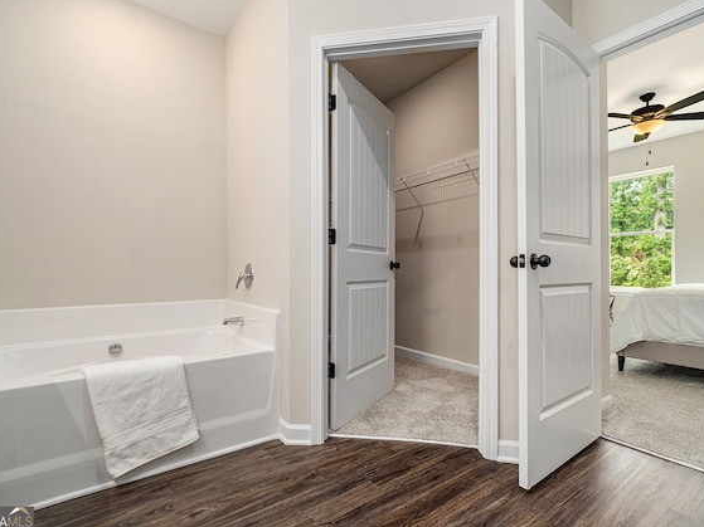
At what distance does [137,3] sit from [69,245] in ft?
5.56

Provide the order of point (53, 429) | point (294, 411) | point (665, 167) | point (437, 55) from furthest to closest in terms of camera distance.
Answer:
point (665, 167)
point (437, 55)
point (294, 411)
point (53, 429)

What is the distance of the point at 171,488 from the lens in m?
1.55

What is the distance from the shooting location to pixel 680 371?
324 centimetres

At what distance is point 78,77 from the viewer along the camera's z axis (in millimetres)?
2342

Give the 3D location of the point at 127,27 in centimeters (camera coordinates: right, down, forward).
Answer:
(-150, -158, 252)

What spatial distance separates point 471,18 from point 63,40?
7.85ft

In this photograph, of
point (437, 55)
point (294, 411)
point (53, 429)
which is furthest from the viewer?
point (437, 55)

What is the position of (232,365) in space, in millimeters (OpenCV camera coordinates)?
(-609, 521, 1908)

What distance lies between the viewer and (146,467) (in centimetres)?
165

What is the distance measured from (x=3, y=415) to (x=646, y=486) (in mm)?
2562

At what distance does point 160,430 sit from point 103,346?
93cm

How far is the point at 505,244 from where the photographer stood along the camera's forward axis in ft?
5.83

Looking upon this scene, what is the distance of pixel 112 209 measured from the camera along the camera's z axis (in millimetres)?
2451

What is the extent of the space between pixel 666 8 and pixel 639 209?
4.83m

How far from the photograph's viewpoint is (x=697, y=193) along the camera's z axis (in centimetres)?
493

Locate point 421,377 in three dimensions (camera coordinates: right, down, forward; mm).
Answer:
(572, 944, 3058)

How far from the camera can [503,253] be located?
1.78 m

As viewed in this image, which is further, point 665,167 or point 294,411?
point 665,167

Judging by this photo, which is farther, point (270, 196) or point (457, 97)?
point (457, 97)

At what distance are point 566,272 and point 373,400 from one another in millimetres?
1418

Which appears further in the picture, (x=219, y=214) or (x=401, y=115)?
(x=401, y=115)

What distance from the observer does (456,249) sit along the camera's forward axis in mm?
3278
